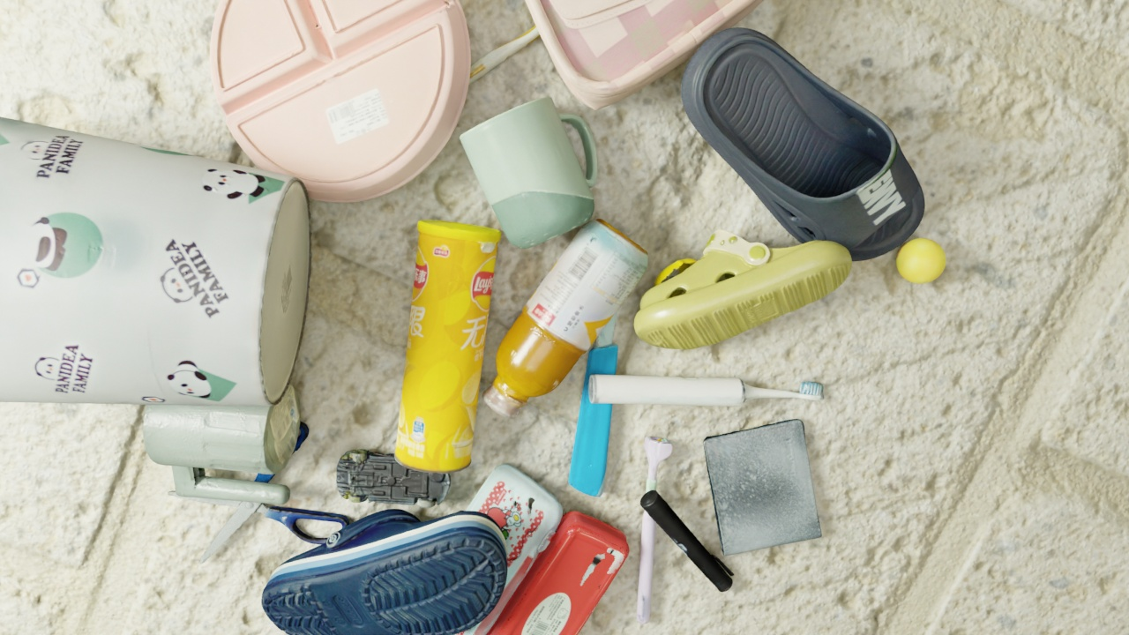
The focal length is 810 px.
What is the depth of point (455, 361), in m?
0.672
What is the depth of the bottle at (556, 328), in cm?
70.7
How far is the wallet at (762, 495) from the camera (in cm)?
76.5
